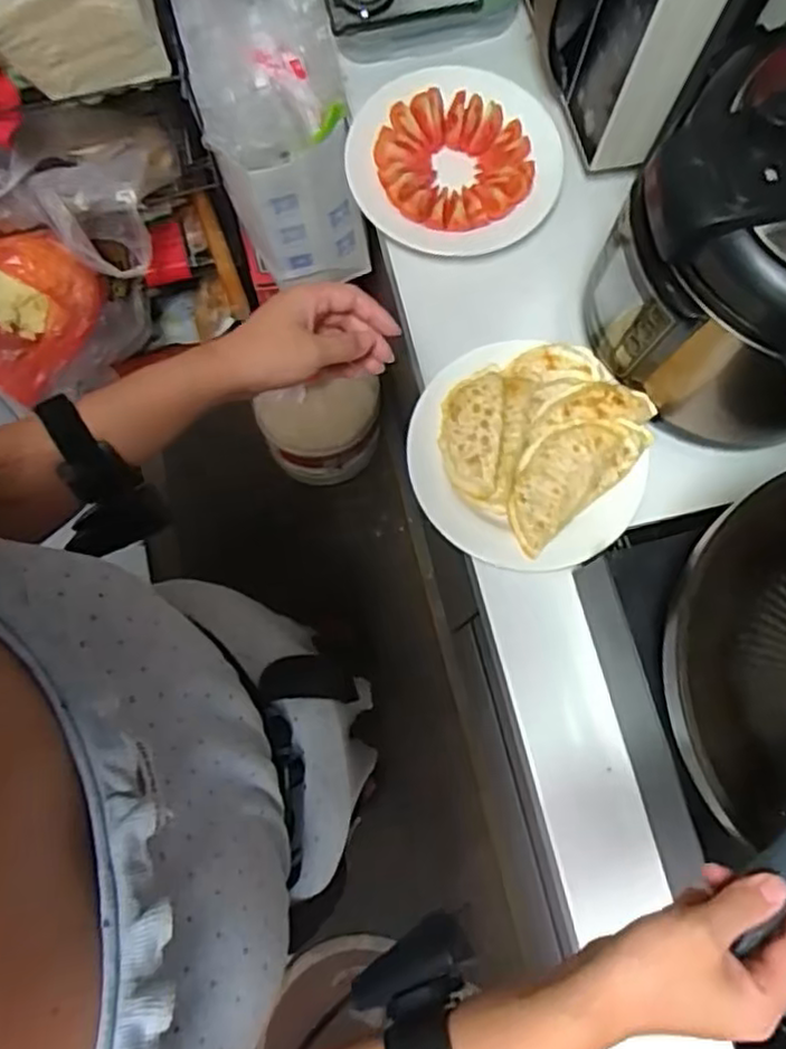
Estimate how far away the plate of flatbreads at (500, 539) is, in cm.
67.7
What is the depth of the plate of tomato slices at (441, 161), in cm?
75.8
